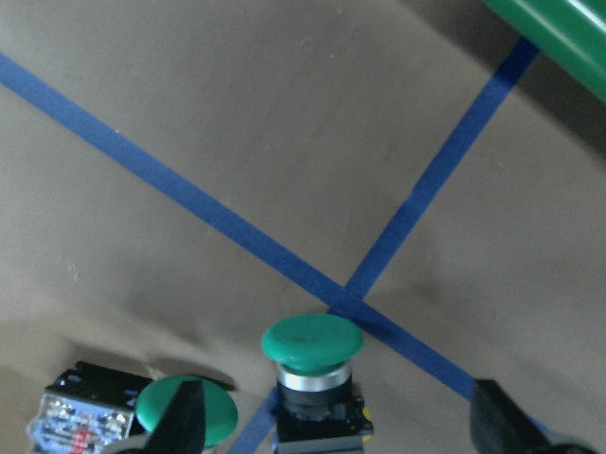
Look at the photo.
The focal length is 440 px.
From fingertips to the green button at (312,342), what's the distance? approx. 1.8 cm
